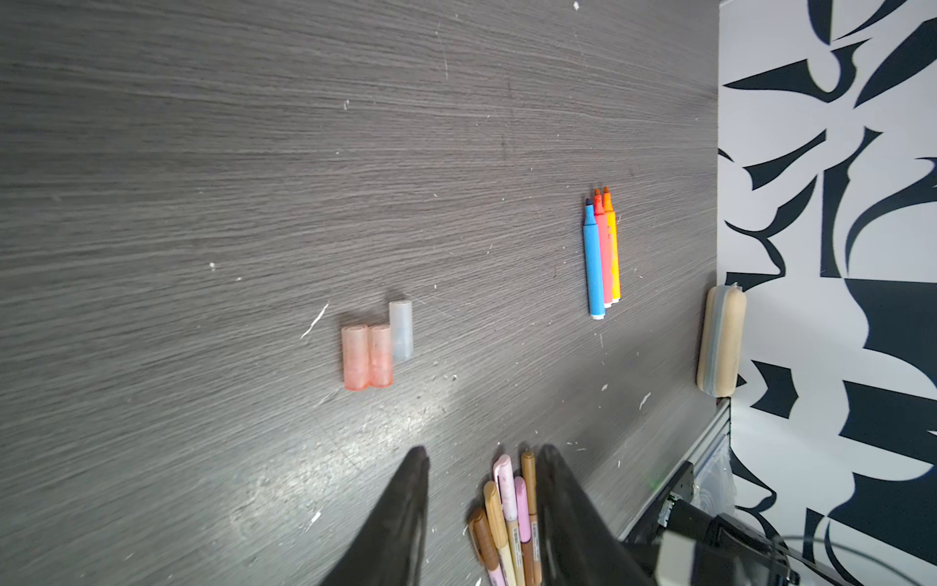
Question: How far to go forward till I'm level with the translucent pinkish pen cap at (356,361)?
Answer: Something like 9.9 cm.

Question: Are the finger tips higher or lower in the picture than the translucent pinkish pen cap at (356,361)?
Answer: In the picture, the finger tips appear lower than the translucent pinkish pen cap at (356,361).

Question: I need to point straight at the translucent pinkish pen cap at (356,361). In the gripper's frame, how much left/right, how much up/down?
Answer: You'd move 7.4 cm to the left and 4.5 cm down.

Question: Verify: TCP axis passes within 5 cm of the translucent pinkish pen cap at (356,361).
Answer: No

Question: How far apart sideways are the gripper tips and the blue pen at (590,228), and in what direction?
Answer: My estimate is 12.1 cm to the right.

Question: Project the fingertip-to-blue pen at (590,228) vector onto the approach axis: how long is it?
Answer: Looks like 26.9 cm.

